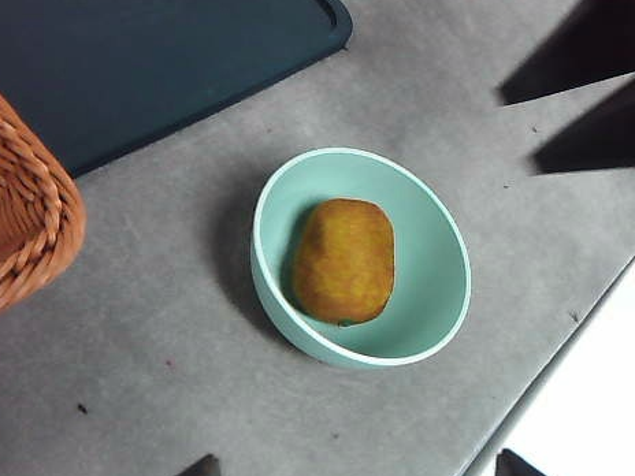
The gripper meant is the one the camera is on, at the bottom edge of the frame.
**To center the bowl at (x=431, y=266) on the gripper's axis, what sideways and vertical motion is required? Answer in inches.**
right by 1.6 inches, down by 1.0 inches

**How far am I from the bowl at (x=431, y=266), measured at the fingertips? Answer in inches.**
9.8 inches

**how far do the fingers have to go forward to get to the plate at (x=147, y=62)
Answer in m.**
0.278 metres

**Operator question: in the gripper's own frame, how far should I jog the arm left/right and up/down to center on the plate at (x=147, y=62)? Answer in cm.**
left by 12.2 centimetres, up by 8.5 centimetres

